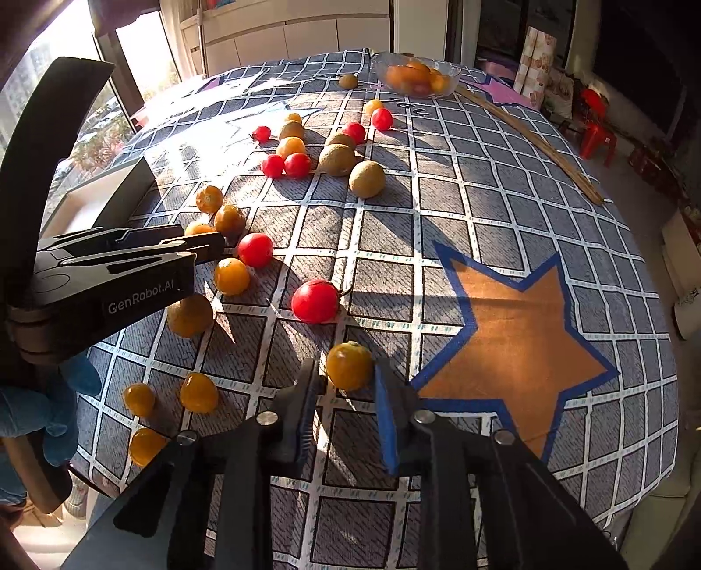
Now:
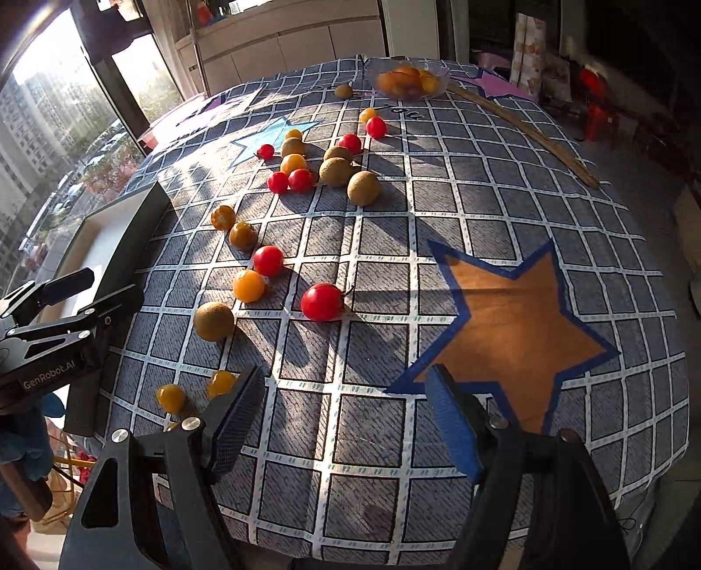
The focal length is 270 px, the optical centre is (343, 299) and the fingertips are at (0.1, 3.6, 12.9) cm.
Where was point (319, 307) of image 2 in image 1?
[313, 307]
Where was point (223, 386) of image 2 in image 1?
[199, 389]
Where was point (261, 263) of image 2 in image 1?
[248, 252]
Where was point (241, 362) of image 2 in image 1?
[218, 364]
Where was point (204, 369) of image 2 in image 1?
[177, 368]
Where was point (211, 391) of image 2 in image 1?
[184, 394]
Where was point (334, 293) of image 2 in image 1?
[330, 293]
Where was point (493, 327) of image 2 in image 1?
[499, 341]
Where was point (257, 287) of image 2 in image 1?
[242, 278]
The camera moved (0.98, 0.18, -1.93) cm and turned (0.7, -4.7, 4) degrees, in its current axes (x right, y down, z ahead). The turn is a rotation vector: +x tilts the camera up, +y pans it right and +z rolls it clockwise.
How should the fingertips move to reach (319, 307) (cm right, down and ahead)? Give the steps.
Same point in image 1: (313, 307)
Lens distortion: small
Corrected for the turn = (313, 307) rotated by (-0.7, 4.7, -4) degrees = (336, 312)
Shift in x = 336 - 319 = 17 px
Pixels from centre = 336 - 343 = -7 px
Depth = (focal length * move right - pixels from centre * move ahead) / shift = (270 * 0.98 - (-7) * (-1.93)) / 17 = (264.6 - 13.51) / 17 = 251.09 / 17 = 14.8 cm
Right of the camera = (x - centre x) * depth / focal length = (319 - 343) * 14.8 / 270 = -1.3 cm
Down from the camera = (y - centre y) * depth / focal length = (307 - 299) * 14.8 / 270 = 0.4 cm
Offset = (right, down, depth) - fingertips = (-1.3, 0.4, 14.8) - (0.1, 3.6, 12.9) = (-1.4, -3.2, 1.9) cm
Between the fingers? no
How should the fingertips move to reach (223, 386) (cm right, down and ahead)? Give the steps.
Same point in image 1: (199, 389)
Lens distortion: too large to triangulate
Estimated depth ≈ 13.5 cm
Right of the camera ≈ -6.7 cm
Down from the camera ≈ 4.8 cm
Offset = (right, down, depth) - fingertips = (-6.7, 4.8, 13.5) - (0.1, 3.6, 12.9) = (-6.8, 1.2, 0.6) cm
Between the fingers? no
